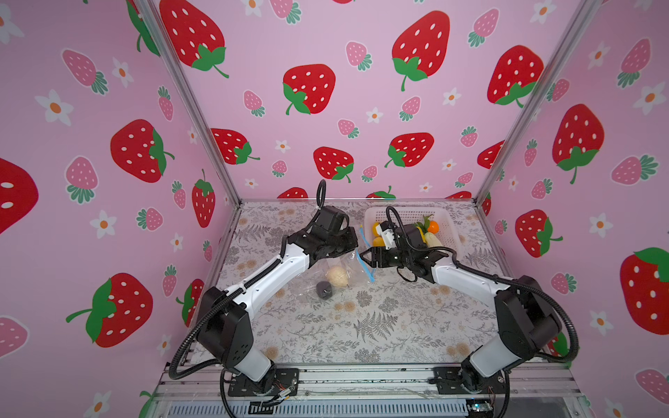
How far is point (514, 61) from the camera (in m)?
0.830
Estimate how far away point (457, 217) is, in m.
1.182
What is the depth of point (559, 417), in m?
0.704
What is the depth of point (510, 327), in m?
0.467
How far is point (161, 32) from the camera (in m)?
0.729
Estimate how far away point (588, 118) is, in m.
0.712
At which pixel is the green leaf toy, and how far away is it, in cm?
(427, 222), 106.7 cm
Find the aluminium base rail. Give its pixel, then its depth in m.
(536, 390), 0.744 m
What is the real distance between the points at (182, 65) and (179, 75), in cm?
3.7
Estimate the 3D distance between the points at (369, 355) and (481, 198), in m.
0.911
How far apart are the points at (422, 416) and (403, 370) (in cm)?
11.8
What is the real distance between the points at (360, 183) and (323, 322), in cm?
63.9
